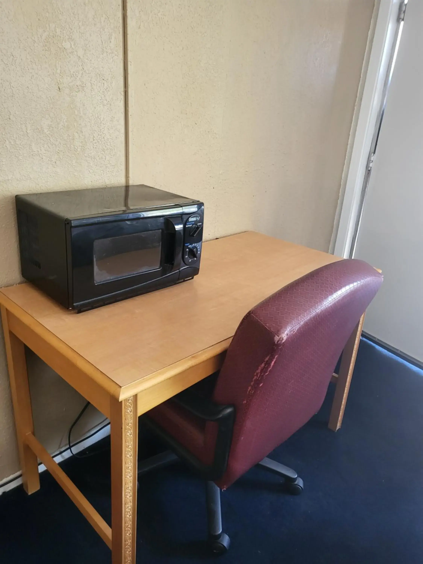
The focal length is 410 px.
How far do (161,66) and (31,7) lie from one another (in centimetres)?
43

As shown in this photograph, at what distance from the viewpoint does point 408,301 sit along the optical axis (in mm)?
2305

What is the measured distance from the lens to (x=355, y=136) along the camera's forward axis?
2.28 metres

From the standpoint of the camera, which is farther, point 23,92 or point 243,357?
point 23,92

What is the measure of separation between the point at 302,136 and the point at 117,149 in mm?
1063

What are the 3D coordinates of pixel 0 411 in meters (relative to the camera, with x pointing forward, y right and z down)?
(1.32, -0.68, 0.42)

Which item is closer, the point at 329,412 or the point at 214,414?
the point at 214,414

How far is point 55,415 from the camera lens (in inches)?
58.2

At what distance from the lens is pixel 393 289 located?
2.36 m

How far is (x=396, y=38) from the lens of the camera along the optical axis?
2.11 meters

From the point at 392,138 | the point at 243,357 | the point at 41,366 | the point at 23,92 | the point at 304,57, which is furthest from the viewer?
the point at 392,138

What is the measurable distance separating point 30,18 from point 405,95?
1.85 metres

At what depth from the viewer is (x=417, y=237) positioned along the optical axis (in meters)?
2.19

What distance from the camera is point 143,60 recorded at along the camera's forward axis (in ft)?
4.25

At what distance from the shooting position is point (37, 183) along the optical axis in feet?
3.89

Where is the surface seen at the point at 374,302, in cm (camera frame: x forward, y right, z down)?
(250, 99, 13)

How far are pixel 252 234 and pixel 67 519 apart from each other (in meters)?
1.32

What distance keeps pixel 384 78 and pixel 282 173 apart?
808 millimetres

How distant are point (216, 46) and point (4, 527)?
1792 millimetres

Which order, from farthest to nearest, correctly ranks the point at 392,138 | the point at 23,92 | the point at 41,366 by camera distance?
the point at 392,138 > the point at 41,366 > the point at 23,92

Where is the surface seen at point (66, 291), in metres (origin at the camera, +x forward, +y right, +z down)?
(1.03, -0.36, 0.02)

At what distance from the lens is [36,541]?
128 centimetres

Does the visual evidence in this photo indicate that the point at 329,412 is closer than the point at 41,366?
No
